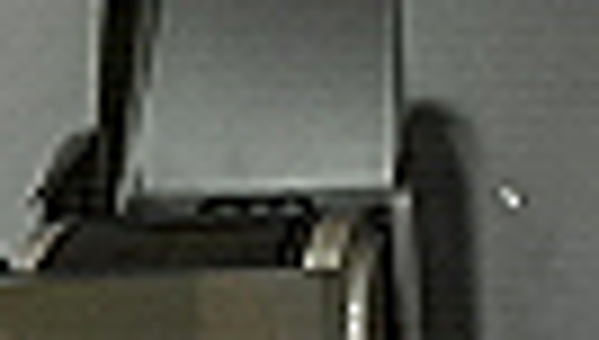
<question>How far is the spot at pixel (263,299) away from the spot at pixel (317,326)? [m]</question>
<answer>My estimate is 0.037 m.</answer>
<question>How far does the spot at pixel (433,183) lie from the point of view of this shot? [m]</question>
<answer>Estimated at 0.404 m.</answer>
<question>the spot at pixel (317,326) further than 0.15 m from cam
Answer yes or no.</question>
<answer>Yes</answer>
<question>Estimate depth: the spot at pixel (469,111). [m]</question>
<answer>Depth: 0.403 m.</answer>
